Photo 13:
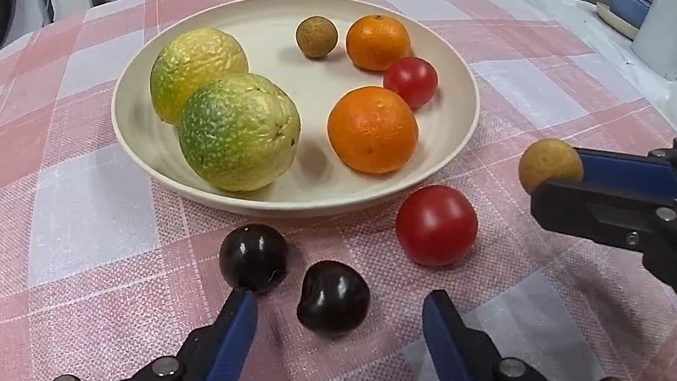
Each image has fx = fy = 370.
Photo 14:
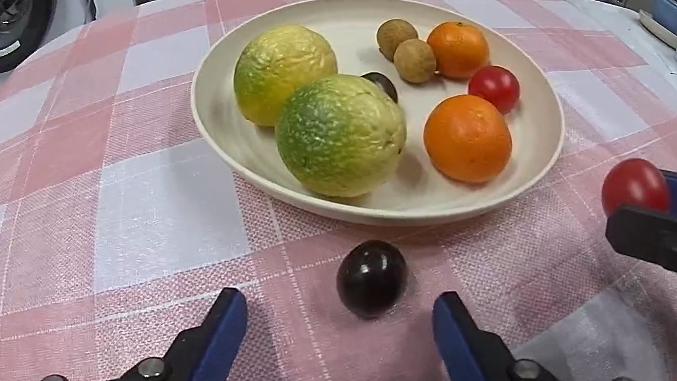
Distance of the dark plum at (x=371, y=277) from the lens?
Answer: 11 centimeters
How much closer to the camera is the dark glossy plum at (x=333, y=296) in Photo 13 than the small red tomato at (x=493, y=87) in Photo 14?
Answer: 6 centimeters
